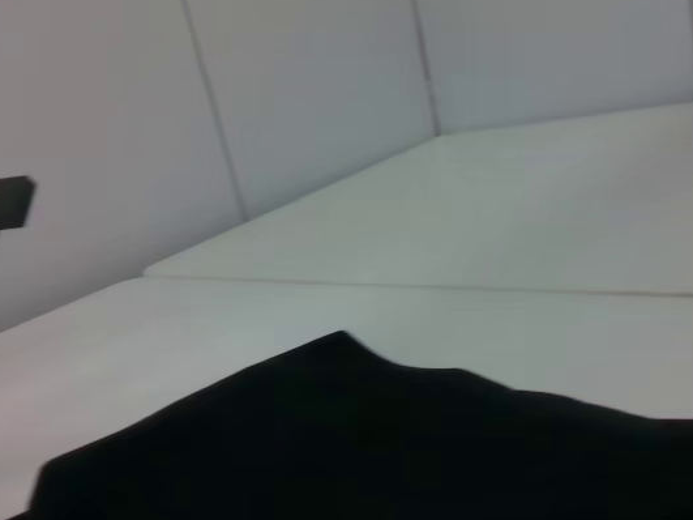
<question>If I'm looking through this camera, how far away is the spot at pixel (670, 75), in mm? Digits only.</question>
<answer>1001</answer>
<question>Need the closer of the spot at pixel (486, 357) and the spot at pixel (110, 211) to the camera.</question>
<answer>spot at pixel (486, 357)</answer>
<question>Could you estimate how far the spot at pixel (396, 5) is from the camera, in mm? Digits only.</question>
<answer>1172</answer>
<question>At what distance from the camera does the spot at pixel (257, 504) appear, in mm? Digits only.</question>
<answer>349</answer>
<question>Tell me how far into the scene the spot at pixel (362, 354) sits, measured from the camera. Use mm. Digits only.</question>
<answer>481</answer>
<question>What's the 3D distance the spot at pixel (396, 5) to the spot at pixel (670, 75), in mm? Digits only.</question>
<answer>403</answer>
<question>Compute the depth of the spot at pixel (576, 292) in camera coordinates. Use mm. Digits only.</question>
<answer>503</answer>
<question>how far is it the spot at pixel (362, 354) to the spot at pixel (486, 357)
Use mm. Digits only.</question>
<answer>80</answer>
